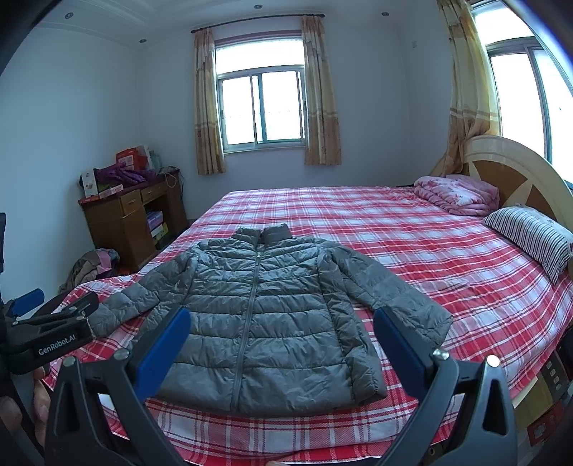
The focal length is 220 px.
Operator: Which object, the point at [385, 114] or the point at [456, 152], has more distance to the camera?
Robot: The point at [385, 114]
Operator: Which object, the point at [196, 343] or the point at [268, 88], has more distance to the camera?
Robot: The point at [268, 88]
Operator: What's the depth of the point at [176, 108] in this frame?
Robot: Approximately 202cm
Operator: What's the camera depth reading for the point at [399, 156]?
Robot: Approximately 207cm
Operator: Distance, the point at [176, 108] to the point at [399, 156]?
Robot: Approximately 266cm
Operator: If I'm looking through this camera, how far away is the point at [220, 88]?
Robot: Approximately 201cm
